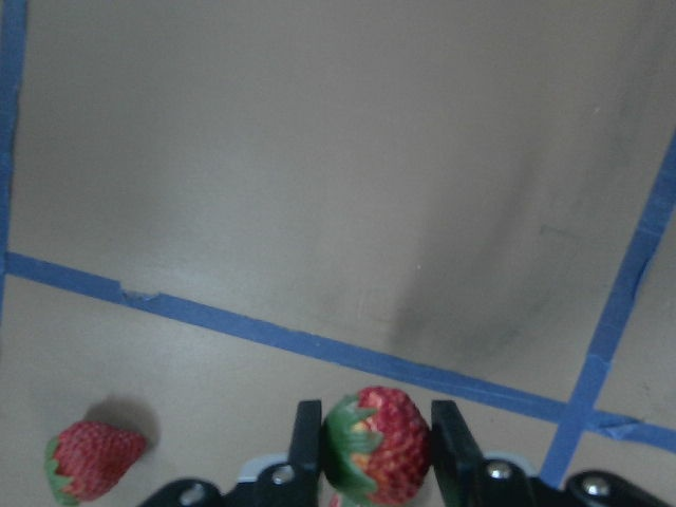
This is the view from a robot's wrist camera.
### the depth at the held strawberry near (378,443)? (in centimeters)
12.9 centimeters

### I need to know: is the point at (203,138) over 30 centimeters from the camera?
no

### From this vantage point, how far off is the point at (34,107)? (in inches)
7.3 inches

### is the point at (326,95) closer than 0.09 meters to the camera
no

